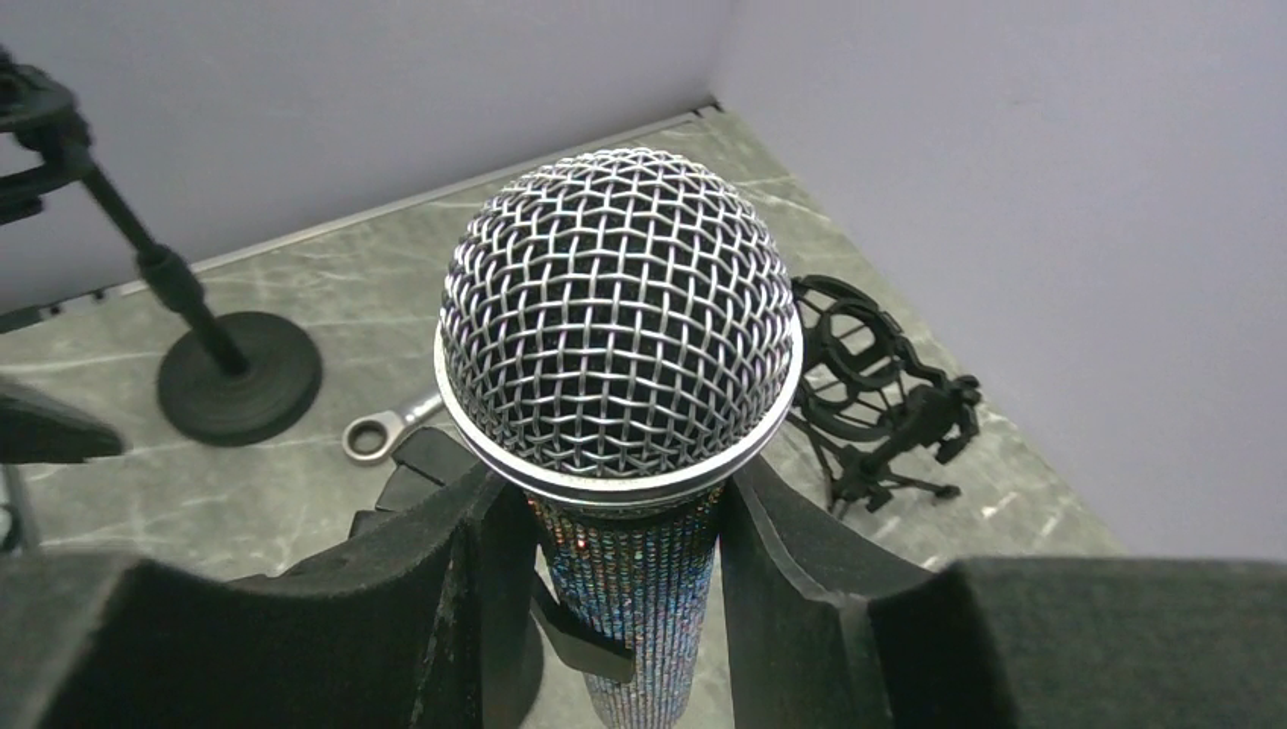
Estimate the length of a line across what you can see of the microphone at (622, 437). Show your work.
Actual size ≈ 4.3 cm
Endpoints: (521, 488), (801, 349)
Size in the image = √((801 - 521)² + (488 - 349)²) = 313 px
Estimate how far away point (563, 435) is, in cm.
8.2
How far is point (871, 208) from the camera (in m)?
0.664
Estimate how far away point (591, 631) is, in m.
0.141
